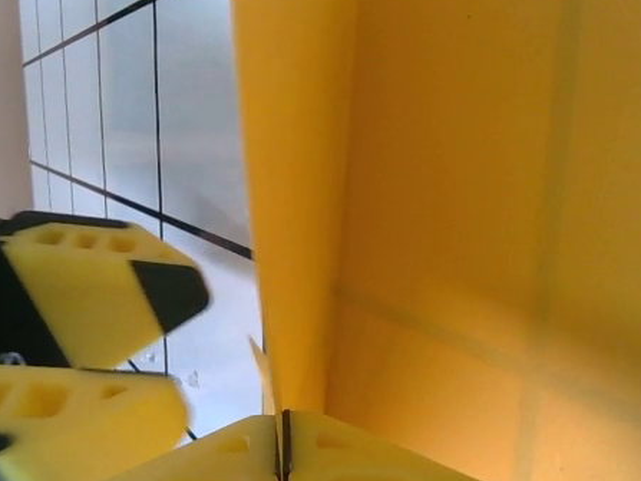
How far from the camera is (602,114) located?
0.309ft

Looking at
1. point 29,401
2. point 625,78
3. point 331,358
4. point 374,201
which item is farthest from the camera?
point 331,358

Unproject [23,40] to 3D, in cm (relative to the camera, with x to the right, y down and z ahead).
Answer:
(-30.6, -20.6, 55.5)

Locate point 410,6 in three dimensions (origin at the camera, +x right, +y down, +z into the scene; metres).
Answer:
(0.019, -0.051, 0.124)

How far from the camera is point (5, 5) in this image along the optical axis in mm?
578

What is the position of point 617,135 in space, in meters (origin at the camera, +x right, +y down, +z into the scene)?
(0.047, -0.017, 0.093)

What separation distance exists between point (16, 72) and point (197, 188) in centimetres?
49.0

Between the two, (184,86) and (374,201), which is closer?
(374,201)

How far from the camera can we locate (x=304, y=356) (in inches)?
5.18

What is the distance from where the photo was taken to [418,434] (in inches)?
5.41

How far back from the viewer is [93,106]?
0.349 m

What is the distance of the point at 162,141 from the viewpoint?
10.04 inches

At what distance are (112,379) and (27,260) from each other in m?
0.065

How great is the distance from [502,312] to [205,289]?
0.299ft

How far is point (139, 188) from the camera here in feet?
0.950

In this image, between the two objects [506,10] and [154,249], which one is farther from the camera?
[154,249]

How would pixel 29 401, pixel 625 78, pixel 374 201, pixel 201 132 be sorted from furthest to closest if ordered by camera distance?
pixel 201 132 → pixel 374 201 → pixel 29 401 → pixel 625 78

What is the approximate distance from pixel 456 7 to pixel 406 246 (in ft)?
0.170

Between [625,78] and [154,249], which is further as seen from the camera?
[154,249]

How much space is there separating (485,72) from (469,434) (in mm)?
75

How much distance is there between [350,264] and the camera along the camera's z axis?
0.151m

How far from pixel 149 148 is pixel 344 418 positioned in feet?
0.561

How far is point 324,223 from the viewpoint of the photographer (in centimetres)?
13.5
